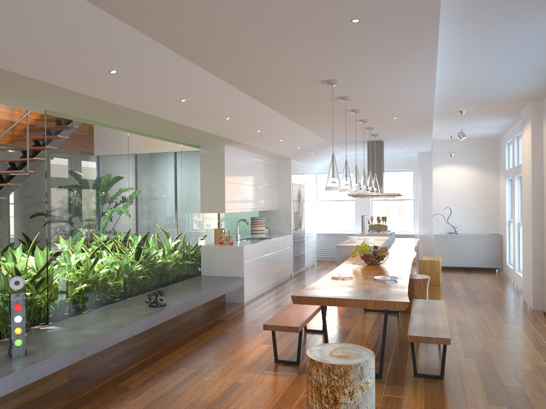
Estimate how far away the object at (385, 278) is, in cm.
440.2
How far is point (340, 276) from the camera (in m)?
4.569
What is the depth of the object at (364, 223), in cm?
831.2
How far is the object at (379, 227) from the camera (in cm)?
913.1
